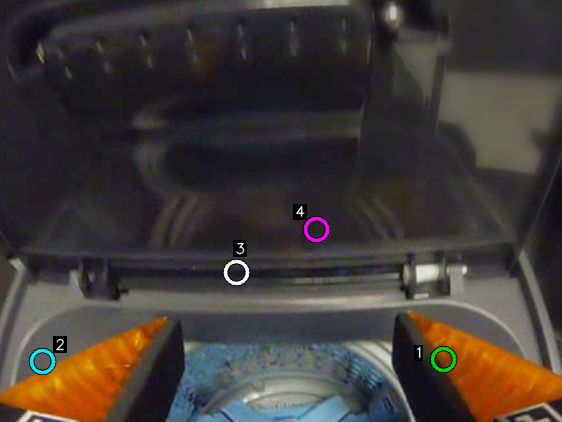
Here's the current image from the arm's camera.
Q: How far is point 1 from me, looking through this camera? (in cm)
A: Approximately 12.2 centimeters.
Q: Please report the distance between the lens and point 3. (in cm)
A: Roughly 25.4 centimeters from the viewpoint.
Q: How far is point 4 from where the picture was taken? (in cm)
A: 22.8 centimeters or so.
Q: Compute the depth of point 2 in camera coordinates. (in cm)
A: Around 25.4 centimeters.
